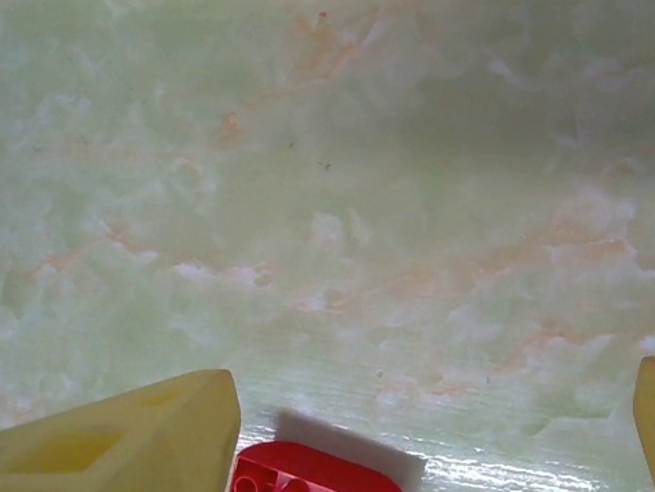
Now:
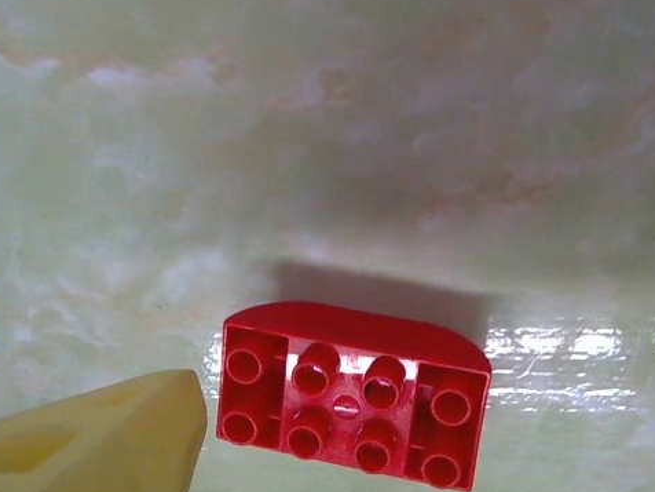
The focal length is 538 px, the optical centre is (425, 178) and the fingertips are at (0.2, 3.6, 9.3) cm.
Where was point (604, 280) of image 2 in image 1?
[497, 458]
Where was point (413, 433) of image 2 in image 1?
out of view
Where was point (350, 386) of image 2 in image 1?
out of view
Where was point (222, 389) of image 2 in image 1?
out of view
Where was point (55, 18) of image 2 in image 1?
[161, 227]
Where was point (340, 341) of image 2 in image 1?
[313, 478]
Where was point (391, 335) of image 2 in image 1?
[348, 477]
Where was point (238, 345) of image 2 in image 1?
[244, 473]
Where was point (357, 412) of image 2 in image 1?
out of view
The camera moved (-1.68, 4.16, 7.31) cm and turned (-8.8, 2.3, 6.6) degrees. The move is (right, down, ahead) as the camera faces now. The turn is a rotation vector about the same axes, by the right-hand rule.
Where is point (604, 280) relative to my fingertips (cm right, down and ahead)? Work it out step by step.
Same point in image 1: (497, 458)
Lens distortion: small
With the camera's turn undone = (497, 458) rotated by (8.8, -2.3, -6.6) degrees = (496, 351)
Disparity in x = 496 − 604 = -108 px
Pixels from centre = 496 − 425 = 71 px
Depth = (focal length × move right − pixels from centre × move ahead) / disparity = (538 × (-1.68) − 71 × 7.31) / (-108) = (-903.84 − 519.01) / (-108) = -1422.85 / (-108) = 13.2 cm
Right of the camera = (x − centre x) × depth / focal length = (604 − 425) × 13.2 / 538 = 4.4 cm
Down from the camera = (y − centre y) × depth / focal length = (280 − 178) × 13.2 / 538 = 2.5 cm
Offset = (right, down, depth) − fingertips = (4.4, 2.5, 13.2) − (0.2, 3.6, 9.3) = (4.2, -1.1, 3.9) cm
Between the fingers? no
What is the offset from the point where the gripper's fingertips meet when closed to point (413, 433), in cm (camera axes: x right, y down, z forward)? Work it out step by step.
Same point in image 1: out of view, so can't triangulate
Depth by eye ≈ 12.9 cm
Right of the camera = (x − centre x) × depth / focal length = (413 − 425) × 12.9 / 538 = -0.3 cm
Down from the camera = (y − centre y) × depth / focal length = (433 − 178) × 12.9 / 538 = 6.1 cm
Offset = (right, down, depth) − fingertips = (-0.3, 6.1, 12.9) − (0.2, 3.6, 9.3) = (-0.5, 2.5, 3.6) cm
Between the fingers? no
